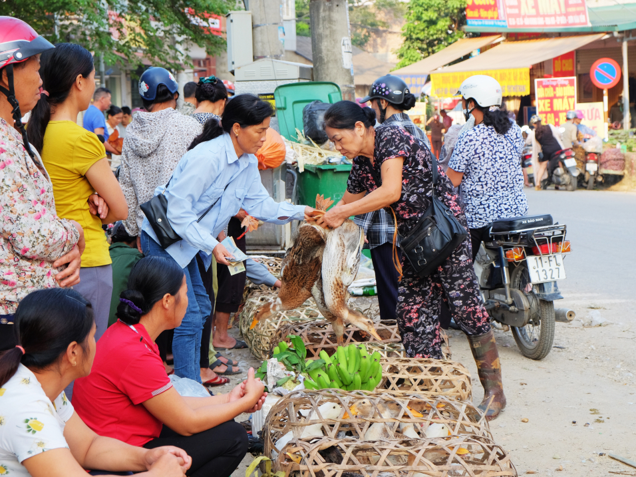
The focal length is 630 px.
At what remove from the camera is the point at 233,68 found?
8.56 m

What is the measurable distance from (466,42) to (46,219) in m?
23.3

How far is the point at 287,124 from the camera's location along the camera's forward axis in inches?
290

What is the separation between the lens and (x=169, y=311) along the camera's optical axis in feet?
8.10

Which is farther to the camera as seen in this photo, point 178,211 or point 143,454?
point 178,211

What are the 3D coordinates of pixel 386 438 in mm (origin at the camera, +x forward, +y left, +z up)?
(2471, -270, -786)

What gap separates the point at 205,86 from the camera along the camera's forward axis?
4921 mm

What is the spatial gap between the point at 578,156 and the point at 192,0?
9.05 metres

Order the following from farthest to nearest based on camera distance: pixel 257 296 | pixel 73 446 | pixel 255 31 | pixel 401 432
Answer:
pixel 255 31 → pixel 257 296 → pixel 401 432 → pixel 73 446

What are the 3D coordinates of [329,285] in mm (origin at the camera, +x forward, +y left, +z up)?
(3588, -66, -265)

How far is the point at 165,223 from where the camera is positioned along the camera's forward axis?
3.29m

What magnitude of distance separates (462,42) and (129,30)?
549 inches

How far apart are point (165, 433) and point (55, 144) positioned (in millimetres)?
1288

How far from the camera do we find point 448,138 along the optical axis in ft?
19.3

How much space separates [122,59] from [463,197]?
10533 millimetres

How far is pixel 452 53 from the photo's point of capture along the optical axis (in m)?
22.5

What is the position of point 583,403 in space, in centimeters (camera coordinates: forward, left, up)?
(379, -160, -99)

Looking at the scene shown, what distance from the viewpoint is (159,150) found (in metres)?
4.10

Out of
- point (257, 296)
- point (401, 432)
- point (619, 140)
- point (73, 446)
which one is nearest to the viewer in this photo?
point (73, 446)

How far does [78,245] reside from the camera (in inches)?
102

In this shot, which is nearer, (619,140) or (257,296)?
(257,296)

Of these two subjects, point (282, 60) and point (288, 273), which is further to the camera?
point (282, 60)

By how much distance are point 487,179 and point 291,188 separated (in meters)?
2.40
